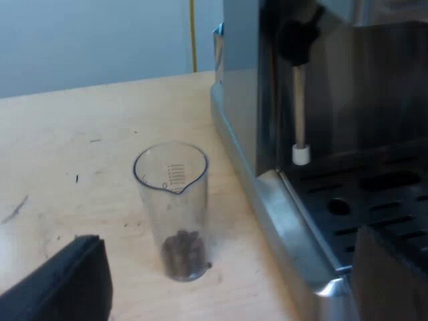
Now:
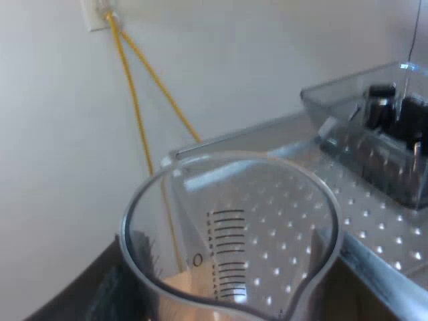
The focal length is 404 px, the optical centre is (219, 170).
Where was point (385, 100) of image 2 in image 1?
out of view
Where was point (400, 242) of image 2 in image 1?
out of view
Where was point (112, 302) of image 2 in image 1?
on the gripper
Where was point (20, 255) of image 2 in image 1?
[35, 63]
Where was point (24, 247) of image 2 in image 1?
[40, 54]
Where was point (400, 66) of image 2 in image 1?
out of view
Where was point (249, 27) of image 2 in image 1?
out of view
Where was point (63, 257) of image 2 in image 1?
[81, 78]
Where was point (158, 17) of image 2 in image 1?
out of view
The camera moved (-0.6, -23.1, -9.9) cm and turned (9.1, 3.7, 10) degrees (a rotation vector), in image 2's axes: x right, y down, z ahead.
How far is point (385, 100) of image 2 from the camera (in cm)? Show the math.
Match in image 1: out of view, so can't triangulate
Depth by eye ~ 38.6 cm
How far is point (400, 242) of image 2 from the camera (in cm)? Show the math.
Match in image 1: out of view, so can't triangulate
Depth by eye ~ 29.9 cm
